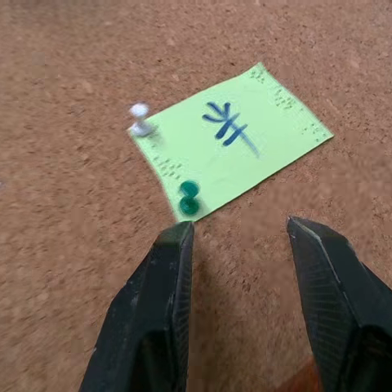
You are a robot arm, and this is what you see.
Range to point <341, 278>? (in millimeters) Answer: 65
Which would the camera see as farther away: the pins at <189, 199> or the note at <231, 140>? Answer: note
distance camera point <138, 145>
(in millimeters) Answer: 136
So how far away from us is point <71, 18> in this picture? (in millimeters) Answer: 172
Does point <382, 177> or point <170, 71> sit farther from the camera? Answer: point <170, 71>
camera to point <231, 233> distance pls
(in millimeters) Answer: 119
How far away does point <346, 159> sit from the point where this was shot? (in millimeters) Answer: 136
